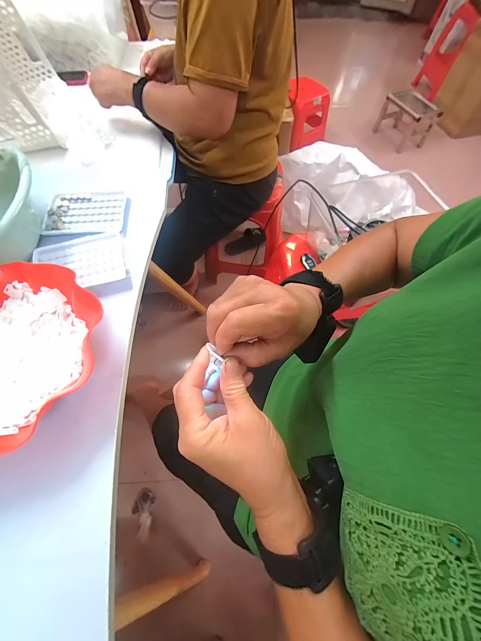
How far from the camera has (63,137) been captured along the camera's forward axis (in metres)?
0.597

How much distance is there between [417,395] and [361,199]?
124.9cm

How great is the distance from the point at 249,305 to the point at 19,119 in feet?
2.298

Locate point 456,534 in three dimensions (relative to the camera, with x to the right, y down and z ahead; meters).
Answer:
(0.109, 0.108, 0.131)

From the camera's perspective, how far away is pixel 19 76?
0.664m

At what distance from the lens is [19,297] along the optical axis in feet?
1.111

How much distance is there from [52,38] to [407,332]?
1140mm

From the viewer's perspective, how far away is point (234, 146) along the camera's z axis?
65.1 centimetres

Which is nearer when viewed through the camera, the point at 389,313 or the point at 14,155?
the point at 389,313

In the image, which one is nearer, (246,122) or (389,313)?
(389,313)

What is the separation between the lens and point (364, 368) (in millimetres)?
232

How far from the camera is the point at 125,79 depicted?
556 mm

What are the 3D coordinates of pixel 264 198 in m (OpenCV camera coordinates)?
(0.074, -0.377, 0.801)

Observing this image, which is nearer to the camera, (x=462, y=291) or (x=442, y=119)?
(x=462, y=291)

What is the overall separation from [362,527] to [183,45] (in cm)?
76.5

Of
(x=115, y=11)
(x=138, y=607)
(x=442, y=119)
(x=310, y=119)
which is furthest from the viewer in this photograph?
(x=442, y=119)

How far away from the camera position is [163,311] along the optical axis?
3.718ft

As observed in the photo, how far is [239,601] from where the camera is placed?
0.760 m

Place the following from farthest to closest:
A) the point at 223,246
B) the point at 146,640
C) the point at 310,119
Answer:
the point at 310,119 → the point at 223,246 → the point at 146,640

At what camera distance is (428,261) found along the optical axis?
0.271 metres

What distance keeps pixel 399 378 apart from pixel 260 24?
66.5 cm

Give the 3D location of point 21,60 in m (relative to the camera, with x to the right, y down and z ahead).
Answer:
(-0.547, -0.648, 0.646)

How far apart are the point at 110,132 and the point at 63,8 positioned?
0.587 meters
